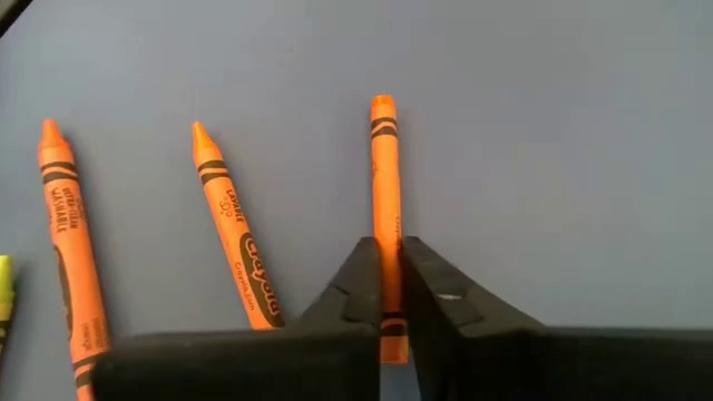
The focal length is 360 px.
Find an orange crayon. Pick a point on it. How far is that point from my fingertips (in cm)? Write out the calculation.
Where the fingertips would meet: at (389, 261), depth: about 10.9 cm
Orange crayon: at (383, 191), depth: about 10.5 cm
Forward = object depth - fingertip depth = 10.5 - 10.9 = -0.4 cm
Right of the fingertips: about -0.2 cm
Down from the fingertips: about -2.1 cm
Straight-line distance = sqrt(forward^2 + right^2 + down^2) = sqrt((-0.4)^2 + (-0.2)^2 + (-2.1)^2) = 2.1 cm
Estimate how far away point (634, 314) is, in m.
0.103
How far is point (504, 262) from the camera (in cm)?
10.7
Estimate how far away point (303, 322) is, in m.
0.061
